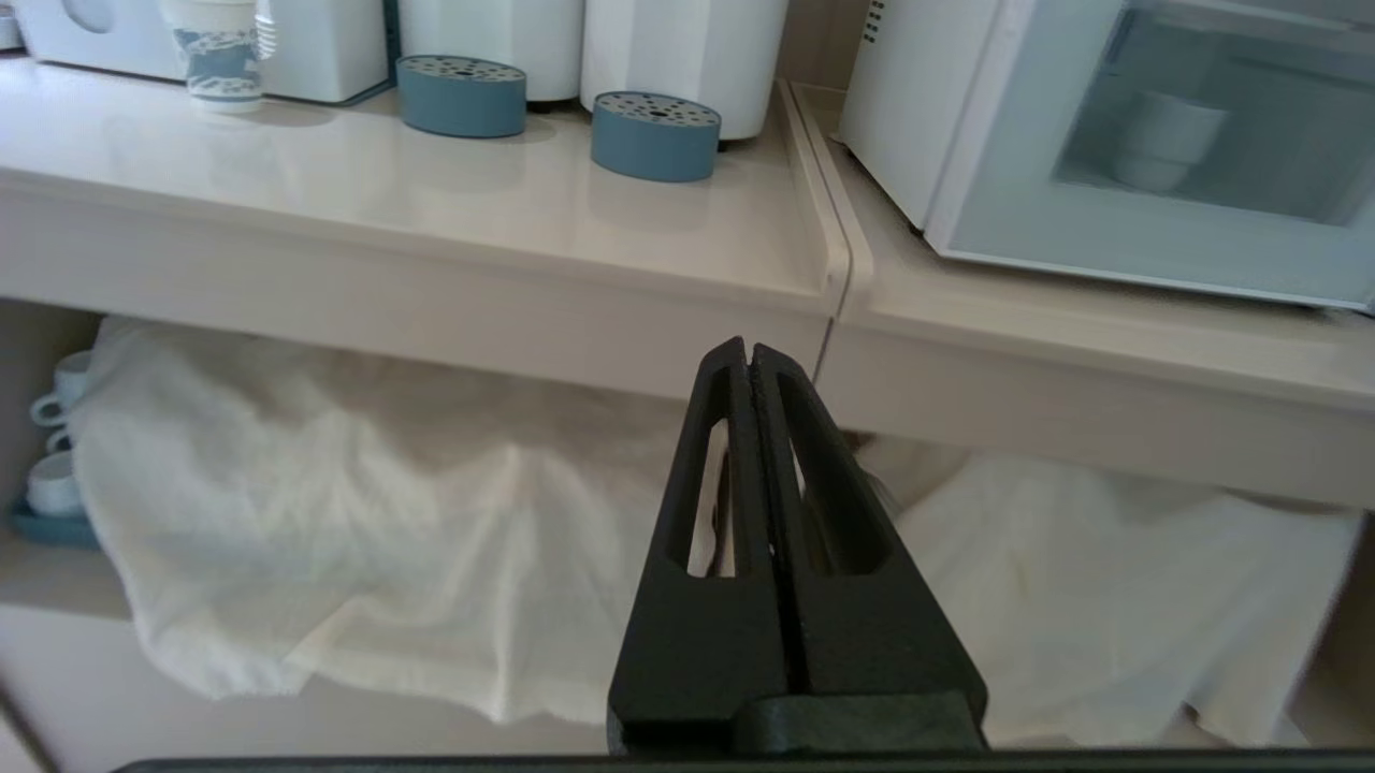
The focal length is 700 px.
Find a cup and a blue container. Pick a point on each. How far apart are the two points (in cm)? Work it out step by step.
Cup: pixel (49, 409), depth: about 81.1 cm
Blue container: pixel (656, 132), depth: about 61.0 cm
Gap in the image plane: about 75.4 cm
Depth gap = 81.1 - 61.0 = 20.1 cm
Straight-line distance = sqrt(gap in the image plane^2 + depth gap^2) = sqrt(75.4^2 + 20.1^2) = 78.0 cm
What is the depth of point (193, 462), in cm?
74.7
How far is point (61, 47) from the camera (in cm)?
64.7
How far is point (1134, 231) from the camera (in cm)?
53.8
